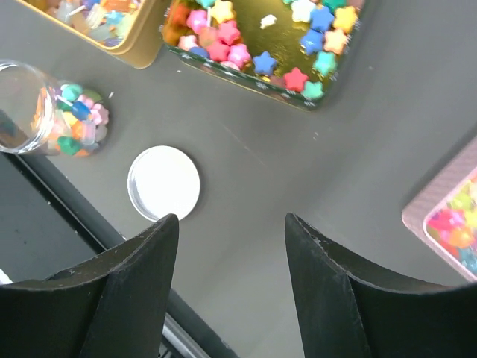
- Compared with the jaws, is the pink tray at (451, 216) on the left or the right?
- Right
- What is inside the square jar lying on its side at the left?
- The jar is round; it holds colourful star-like pieces.
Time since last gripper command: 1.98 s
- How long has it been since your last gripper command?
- 1.98 s
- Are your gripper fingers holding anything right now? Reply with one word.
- No
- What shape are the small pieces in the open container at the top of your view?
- They are shaped like small, rounded stars.
